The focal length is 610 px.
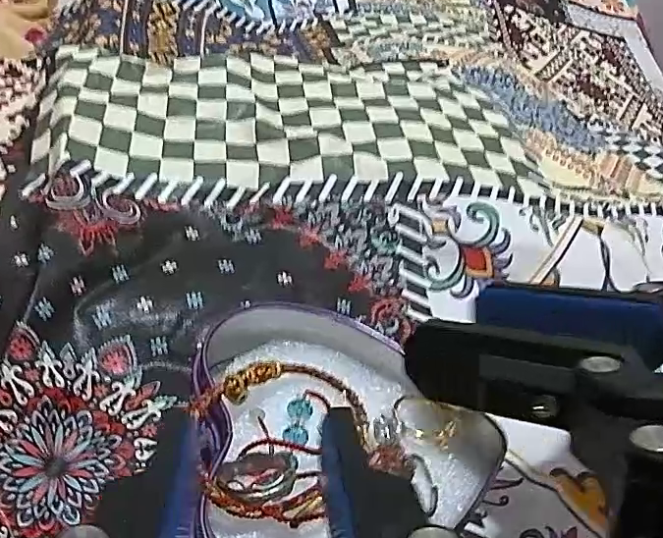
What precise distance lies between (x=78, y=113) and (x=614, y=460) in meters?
0.26

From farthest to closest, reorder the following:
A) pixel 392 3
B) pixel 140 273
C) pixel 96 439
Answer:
pixel 392 3 → pixel 140 273 → pixel 96 439

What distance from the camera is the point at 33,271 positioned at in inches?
8.24

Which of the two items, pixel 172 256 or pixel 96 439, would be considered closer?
pixel 96 439

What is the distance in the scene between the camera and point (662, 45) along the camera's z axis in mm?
1672

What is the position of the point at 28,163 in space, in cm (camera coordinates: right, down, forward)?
(-13.6, -4.9, 24.7)

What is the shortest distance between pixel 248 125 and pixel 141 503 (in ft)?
0.74

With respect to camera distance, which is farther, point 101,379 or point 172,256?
point 172,256

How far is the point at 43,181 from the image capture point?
0.774 ft

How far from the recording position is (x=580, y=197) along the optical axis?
1.008ft

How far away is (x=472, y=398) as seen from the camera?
0.430 feet

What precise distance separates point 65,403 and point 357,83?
233 mm

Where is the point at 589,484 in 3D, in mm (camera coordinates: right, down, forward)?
(103, 83, 211)

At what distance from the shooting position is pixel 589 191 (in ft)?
1.03

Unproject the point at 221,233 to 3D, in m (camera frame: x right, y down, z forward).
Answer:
(-0.046, -0.015, 0.251)

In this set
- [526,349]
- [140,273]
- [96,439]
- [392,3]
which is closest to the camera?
[526,349]

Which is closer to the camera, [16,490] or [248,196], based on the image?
[16,490]

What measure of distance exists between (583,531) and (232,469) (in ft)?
0.45

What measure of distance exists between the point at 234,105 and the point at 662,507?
267 mm

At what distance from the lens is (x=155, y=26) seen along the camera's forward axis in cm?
44.9

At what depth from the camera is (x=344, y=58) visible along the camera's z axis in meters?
0.45

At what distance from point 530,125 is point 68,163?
0.866ft

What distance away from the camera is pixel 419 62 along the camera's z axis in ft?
1.42
